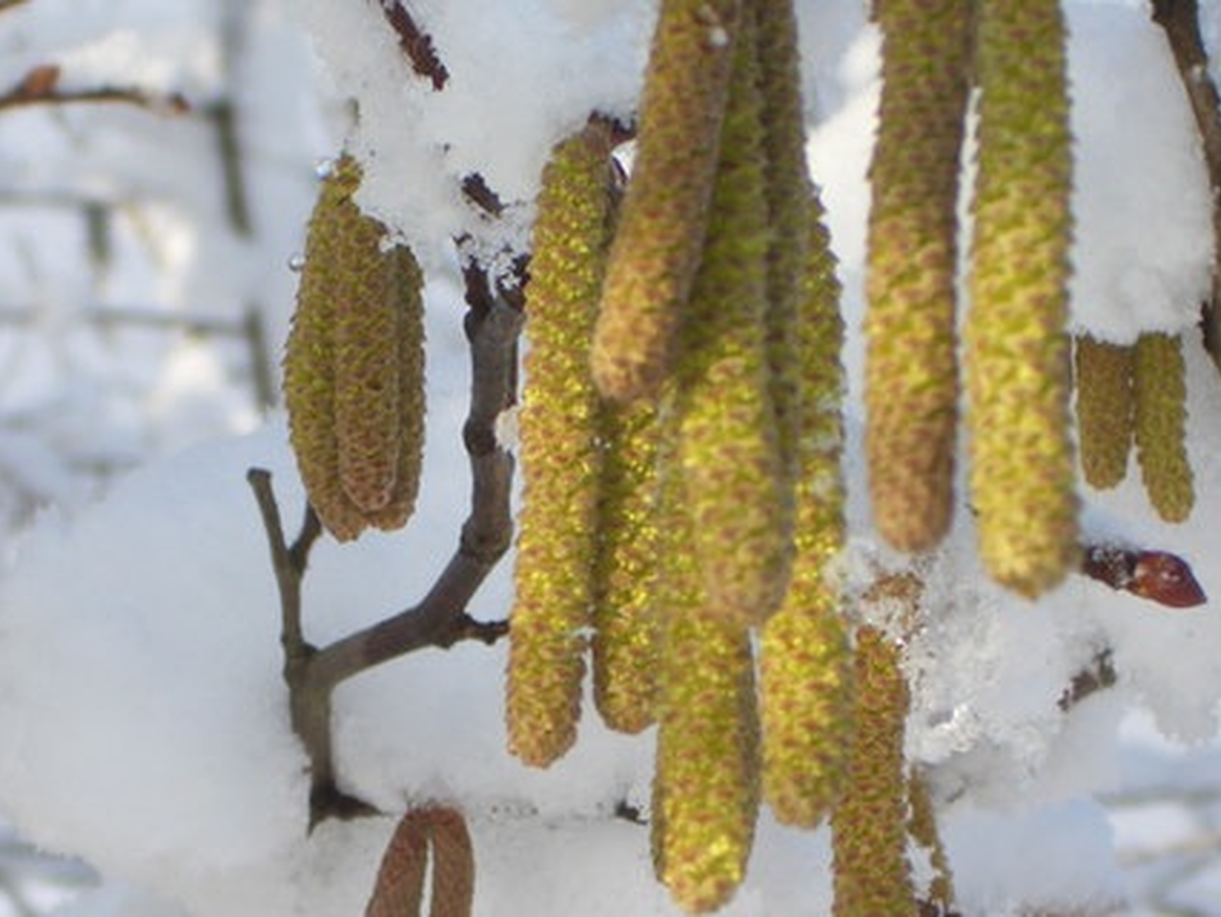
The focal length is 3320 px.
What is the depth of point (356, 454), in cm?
27.0
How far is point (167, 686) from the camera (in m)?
0.328
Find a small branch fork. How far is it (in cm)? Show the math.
Pixel: (448, 586)
Edge pixels: (310, 821), (523, 316)
Size in the image = √((523 - 310)² + (821 - 316)²) = 548 px
Actual size ≈ 5.0 cm
Depth = focal length · actual size / size in the image = 3320 · 5.0 / 548 = 30.3 cm
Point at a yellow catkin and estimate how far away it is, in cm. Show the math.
Pixel: (560, 454)
Edge pixels: (543, 763), (583, 133)
Size in the image = √((583 - 543)² + (763 - 133)²) = 631 px
Actual size ≈ 4.6 cm
Depth = focal length · actual size / size in the image = 3320 · 4.6 / 631 = 24.2 cm
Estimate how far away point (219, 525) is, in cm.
34.3
